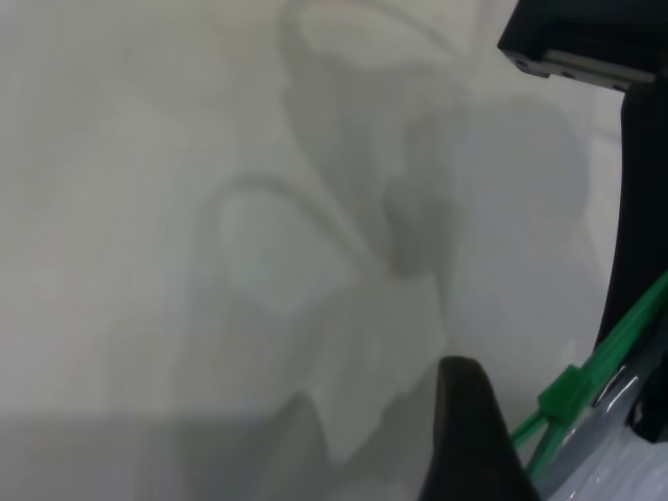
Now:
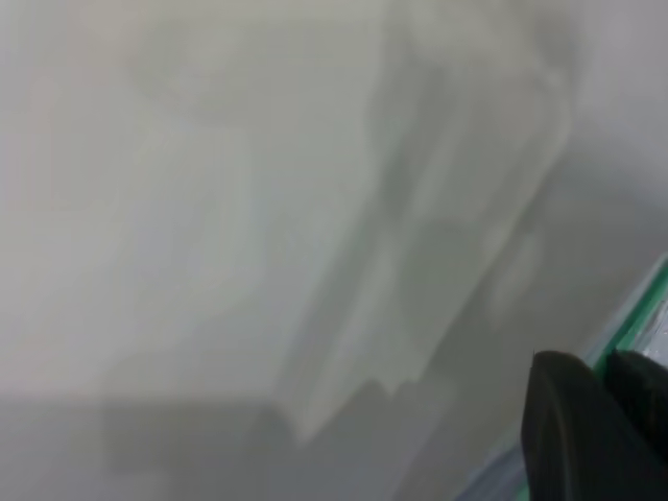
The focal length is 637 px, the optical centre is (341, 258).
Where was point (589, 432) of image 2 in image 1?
on the gripper
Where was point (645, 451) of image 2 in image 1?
on the gripper
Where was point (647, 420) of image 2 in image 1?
on the gripper
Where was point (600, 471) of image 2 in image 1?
on the gripper
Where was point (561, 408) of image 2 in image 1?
on the gripper
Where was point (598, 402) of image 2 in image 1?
on the gripper
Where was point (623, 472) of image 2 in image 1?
on the gripper
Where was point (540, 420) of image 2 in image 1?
on the gripper
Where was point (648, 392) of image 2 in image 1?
on the gripper
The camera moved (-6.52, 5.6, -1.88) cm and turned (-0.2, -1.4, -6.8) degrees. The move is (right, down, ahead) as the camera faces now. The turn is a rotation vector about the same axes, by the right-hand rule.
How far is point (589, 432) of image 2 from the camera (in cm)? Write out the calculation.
In image 1: it moves with the camera, so can't triangulate
Estimated depth ≈ 9.5 cm
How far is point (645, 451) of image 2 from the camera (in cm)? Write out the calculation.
In image 1: it moves with the camera, so can't triangulate
Estimated depth ≈ 9.0 cm
